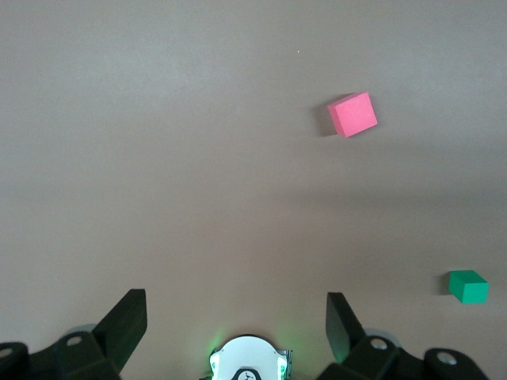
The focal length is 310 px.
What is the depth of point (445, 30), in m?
0.541
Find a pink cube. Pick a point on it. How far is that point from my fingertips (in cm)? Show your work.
Where the fingertips would meet: at (236, 309), depth ≈ 16.4 cm
Pink cube: at (352, 115), depth ≈ 52.9 cm
Ahead = object depth - fingertip depth = 52.9 - 16.4 = 36.5 cm
Right of the fingertips ≈ 17.8 cm
Down from the fingertips ≈ -19.8 cm
Distance = √(ahead² + right² + down²) = √(36.5² + 17.8² + (-19.8)²) = 45.2 cm
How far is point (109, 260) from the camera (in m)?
0.684
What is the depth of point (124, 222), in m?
0.658
